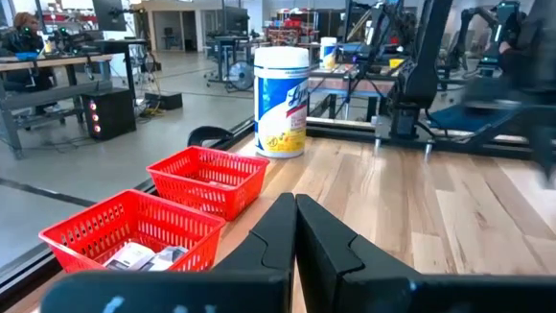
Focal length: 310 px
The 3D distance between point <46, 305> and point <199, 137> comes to 25.9 inches.
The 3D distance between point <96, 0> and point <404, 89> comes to 139.5 inches.
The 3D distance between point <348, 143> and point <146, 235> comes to 19.4 inches.
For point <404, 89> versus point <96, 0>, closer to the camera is point <404, 89>.
